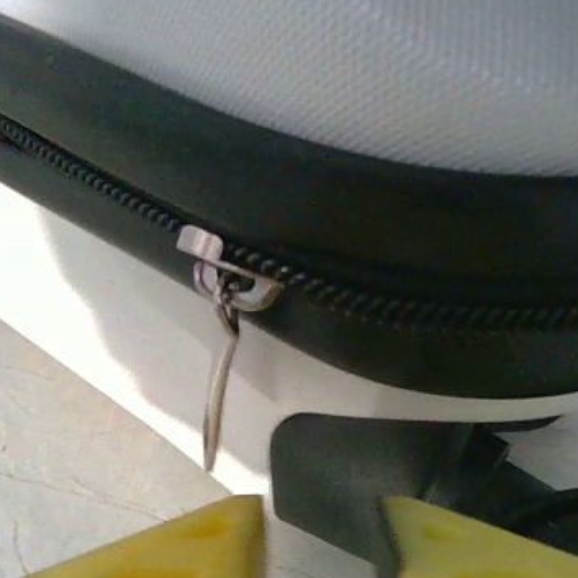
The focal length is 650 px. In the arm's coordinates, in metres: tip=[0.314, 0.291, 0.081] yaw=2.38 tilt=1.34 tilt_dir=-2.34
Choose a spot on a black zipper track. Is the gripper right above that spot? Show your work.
Black zipper track: at (365, 305)
Going straight down, the gripper lands: below the picture
Error right in the picture ≈ 0.003 m
Error up in the picture ≈ 0.007 m
Picture right, in the arm's axes = (cos(yaw), sin(yaw)) = (cos(2.38), sin(2.38)) = (-0.724, 0.690)
Picture up, in the arm's axes = (-sin(yaw), cos(yaw)) = (-0.690, -0.724)
Move = error right × picture right + error up × picture up = 0.003 × (-0.724, 0.690) + 0.007 × (-0.690, -0.724) = (-0.007, -0.003) m
New position = tip + move = (0.314, 0.291) + (-0.007, -0.003) = (0.307, 0.288) m
Distance to move = √((-0.007)² + (-0.003)²) = 0.008 m
Lined up (within 0.02 m)? 0.008 < 0.02, so yes
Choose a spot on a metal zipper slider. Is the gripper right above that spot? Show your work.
Metal zipper slider: at (239, 292)
Going straight down, the gripper lands: below the picture
Error right in the picture ≈ -0.012 m
Error up in the picture ≈ 0.013 m
Picture right, in the arm's axes = (cos(yaw), sin(yaw)) = (cos(2.38), sin(2.38)) = (-0.724, 0.690)
Picture up, in the arm's axes = (-sin(yaw), cos(yaw)) = (-0.690, -0.724)
Move = error right × picture right + error up × picture up = -0.012 × (-0.724, 0.690) + 0.013 × (-0.690, -0.724) = (0.000, -0.018) m
New position = tip + move = (0.314, 0.291) + (0.000, -0.018) = (0.314, 0.273) m
Distance to move = √(0.000² + (-0.018)²) = 0.018 m
Lined up (within 0.02 m)? 0.018 < 0.02, so yes
